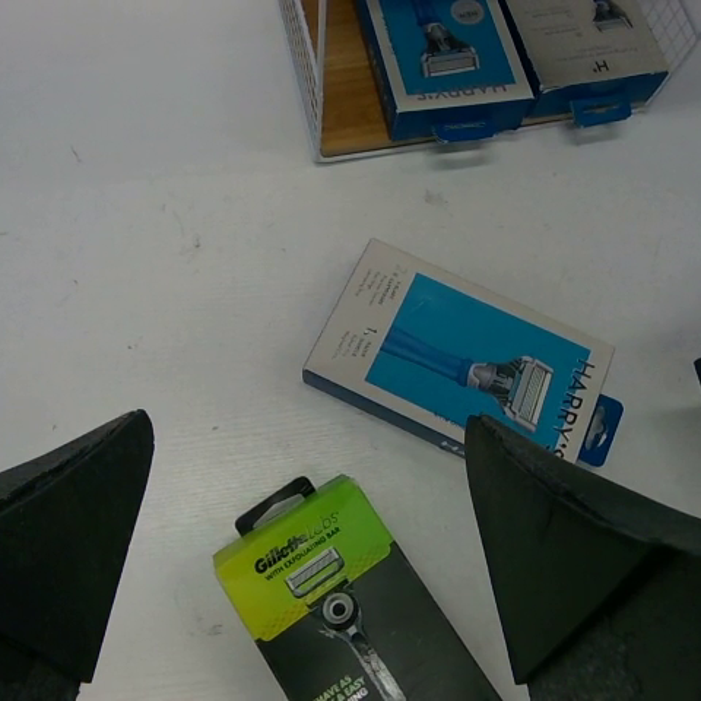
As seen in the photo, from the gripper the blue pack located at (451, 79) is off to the right.
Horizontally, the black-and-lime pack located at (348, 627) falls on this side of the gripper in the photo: right
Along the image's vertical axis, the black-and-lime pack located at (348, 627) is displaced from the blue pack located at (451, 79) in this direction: down.
